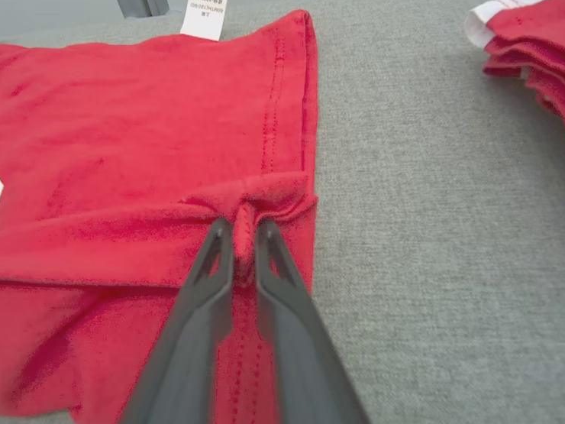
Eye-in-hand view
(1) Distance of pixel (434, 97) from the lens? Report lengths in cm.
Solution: 19.2 cm.
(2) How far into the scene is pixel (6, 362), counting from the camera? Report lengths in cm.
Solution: 11.0 cm.
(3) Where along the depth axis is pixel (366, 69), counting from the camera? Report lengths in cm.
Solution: 21.0 cm.
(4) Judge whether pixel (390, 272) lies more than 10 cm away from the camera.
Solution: Yes.
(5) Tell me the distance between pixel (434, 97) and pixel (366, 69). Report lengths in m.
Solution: 0.040 m.
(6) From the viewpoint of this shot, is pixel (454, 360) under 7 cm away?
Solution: No.
